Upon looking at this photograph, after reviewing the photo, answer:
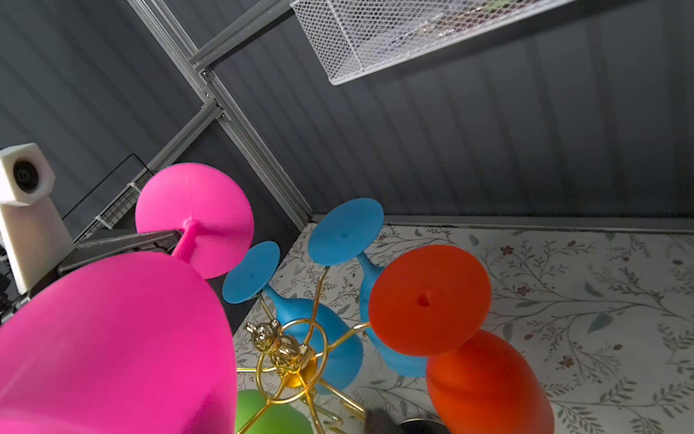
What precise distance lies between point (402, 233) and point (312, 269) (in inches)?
8.68

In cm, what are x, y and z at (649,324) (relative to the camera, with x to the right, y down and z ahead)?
(32.6, 11.3, 47.2)

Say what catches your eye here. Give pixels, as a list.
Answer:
- gold wine glass rack (283, 350)

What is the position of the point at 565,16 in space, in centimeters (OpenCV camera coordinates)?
(22.9, -20.3, 44.9)

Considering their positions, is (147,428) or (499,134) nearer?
(147,428)

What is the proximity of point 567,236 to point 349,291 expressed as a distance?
35.7cm

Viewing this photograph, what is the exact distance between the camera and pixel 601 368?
46.0cm

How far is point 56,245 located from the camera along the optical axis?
21.3cm

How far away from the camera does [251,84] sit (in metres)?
0.752

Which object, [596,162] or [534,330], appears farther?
[596,162]

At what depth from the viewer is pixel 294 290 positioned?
2.656 feet

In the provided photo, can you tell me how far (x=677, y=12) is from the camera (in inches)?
16.28

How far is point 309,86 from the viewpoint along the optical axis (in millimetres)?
686

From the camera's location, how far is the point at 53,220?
0.213 metres

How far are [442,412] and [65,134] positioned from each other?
0.727 metres

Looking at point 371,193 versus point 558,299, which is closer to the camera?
point 558,299

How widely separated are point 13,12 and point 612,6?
85.2 cm

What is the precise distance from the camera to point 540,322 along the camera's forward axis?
0.523 metres
